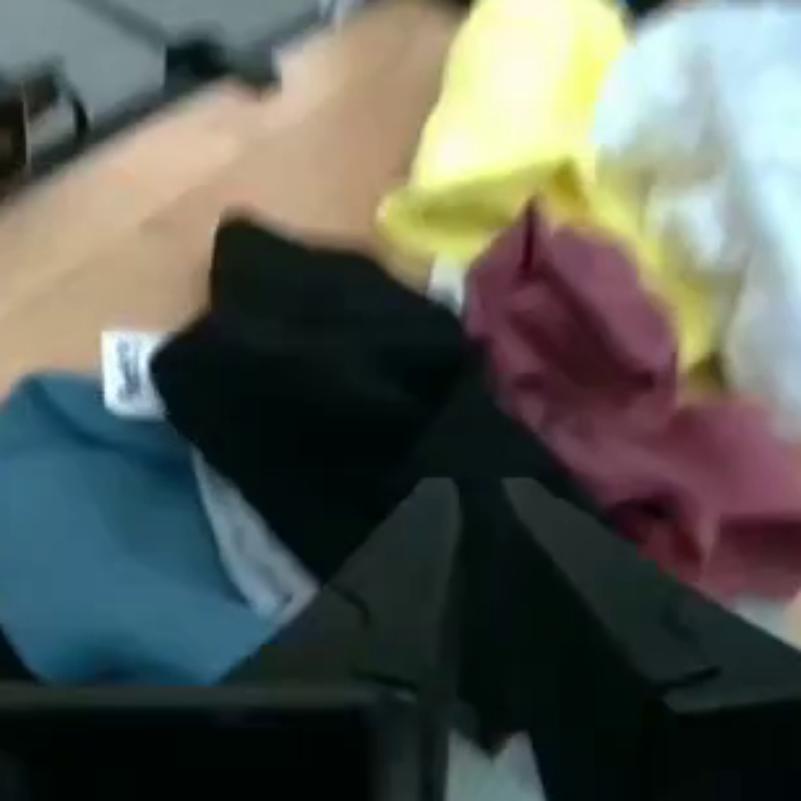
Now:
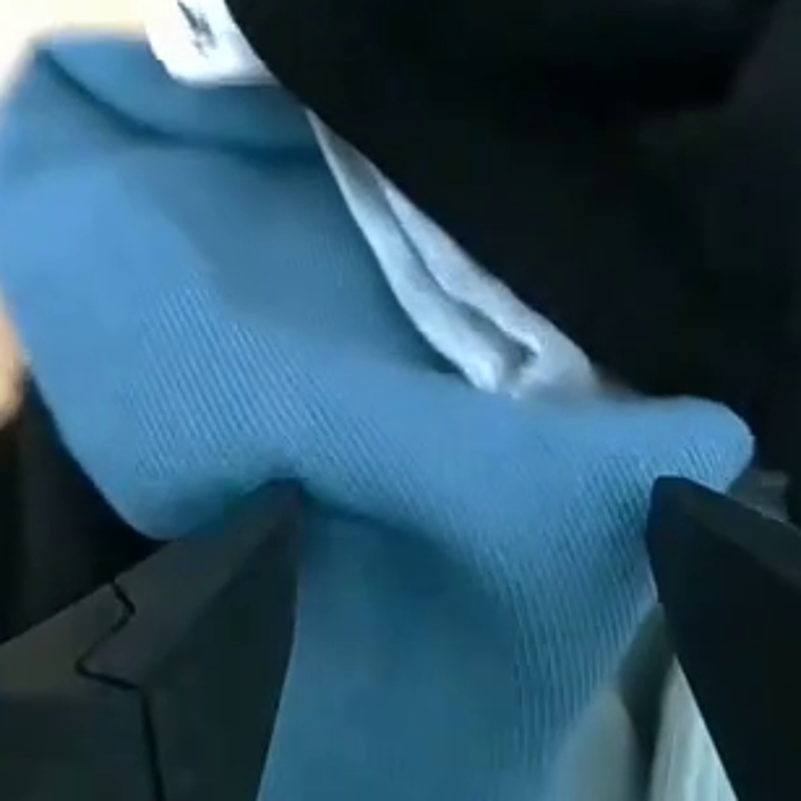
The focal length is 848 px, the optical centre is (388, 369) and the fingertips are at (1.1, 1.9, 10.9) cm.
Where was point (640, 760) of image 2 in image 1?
out of view
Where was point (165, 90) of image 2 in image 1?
[104, 415]
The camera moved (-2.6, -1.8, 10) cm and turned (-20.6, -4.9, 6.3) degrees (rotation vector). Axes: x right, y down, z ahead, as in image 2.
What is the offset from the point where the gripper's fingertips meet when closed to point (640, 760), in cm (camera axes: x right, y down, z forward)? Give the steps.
In image 1: out of view, so can't triangulate
Depth by eye ≈ 14.3 cm
Right of the camera = (x - centre x) · depth / focal length = (640 - 388) · 14.3 / 848 = 4.2 cm
Down from the camera = (y - centre y) · depth / focal length = (760 - 369) · 14.3 / 848 = 6.6 cm
Offset = (right, down, depth) - fingertips = (4.2, 6.6, 14.3) - (1.1, 1.9, 10.9) = (3.1, 4.7, 3.4) cm
Between the fingers? no
